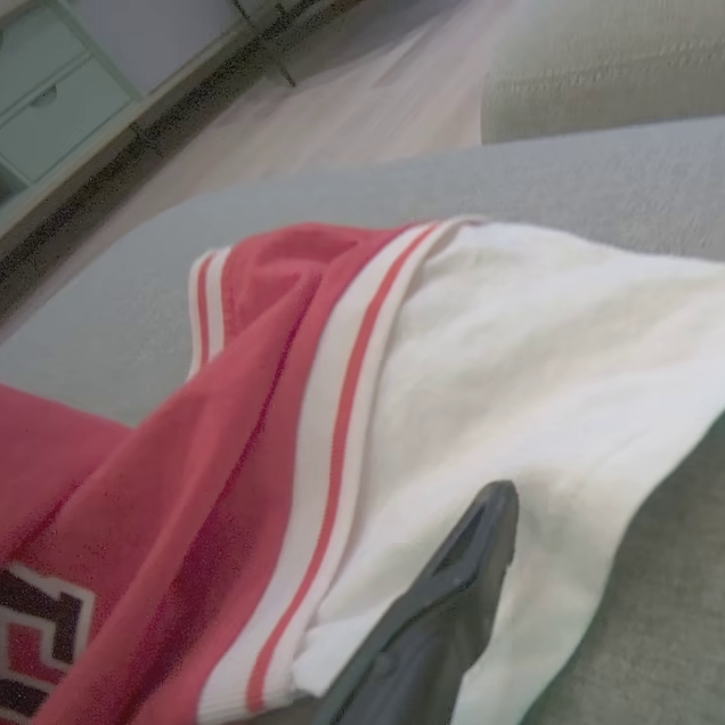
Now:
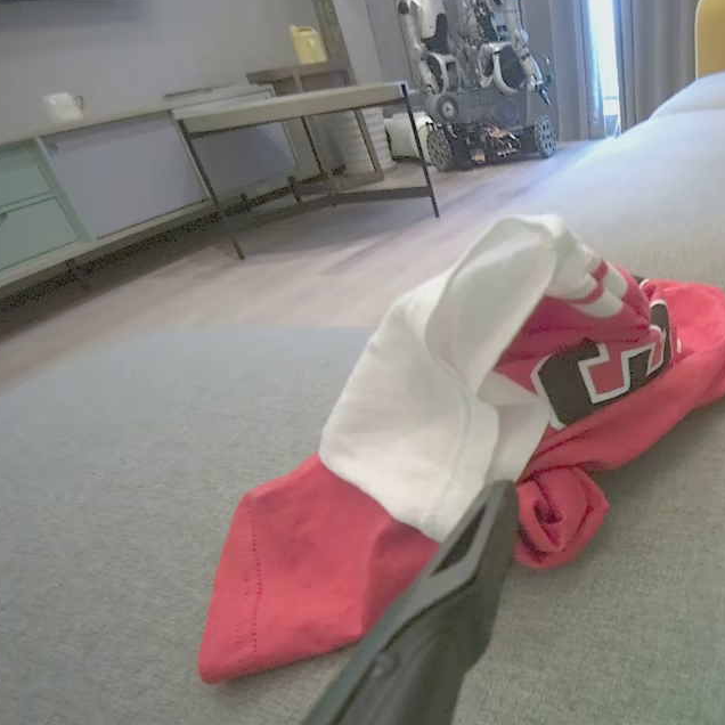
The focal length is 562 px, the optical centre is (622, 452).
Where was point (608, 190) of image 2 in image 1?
out of view
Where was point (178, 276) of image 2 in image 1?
[237, 120]
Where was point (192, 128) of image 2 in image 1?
out of view
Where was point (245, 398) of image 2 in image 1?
hidden
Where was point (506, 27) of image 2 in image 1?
out of view
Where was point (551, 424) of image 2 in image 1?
moved
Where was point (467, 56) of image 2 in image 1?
out of view
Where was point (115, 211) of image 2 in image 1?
[156, 57]
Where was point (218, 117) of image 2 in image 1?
out of view
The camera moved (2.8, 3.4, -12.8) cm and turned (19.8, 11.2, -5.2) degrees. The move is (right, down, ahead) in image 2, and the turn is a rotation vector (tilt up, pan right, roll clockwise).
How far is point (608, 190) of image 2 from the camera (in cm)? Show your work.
Match in image 1: out of view, so can't triangulate
Estimated depth ≈ 72.8 cm
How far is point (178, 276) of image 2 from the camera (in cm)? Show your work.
Match in image 1: (237, 120)
Lens distortion: too large to triangulate
Estimated depth ≈ 190.0 cm
